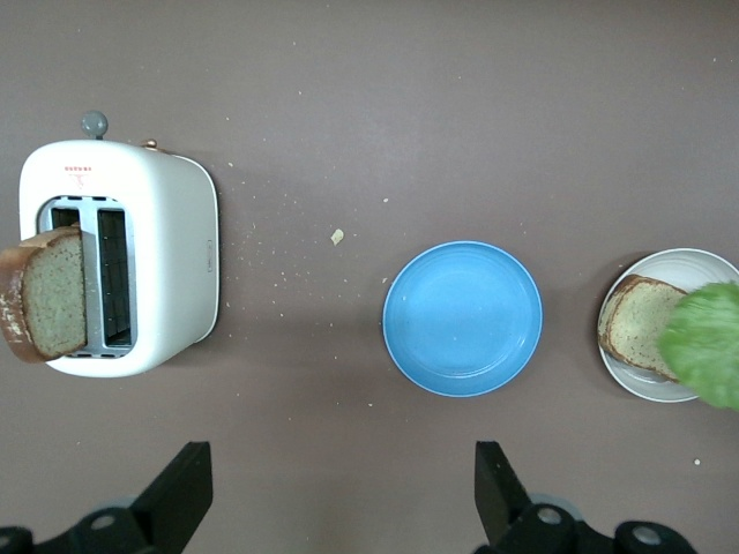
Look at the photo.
For someone standing in front of the camera and facing it, is the white toaster at column 142, row 202 to their right or left?
(A) left
(B) right

B

Counting pixel columns from the left edge, does the white toaster at column 142, row 202 come after the middle column?
(A) yes
(B) no

B

Coming at the slice at column 42, row 277 from the side opposite the gripper: is that from the right or left in the image?
(A) left
(B) right

A

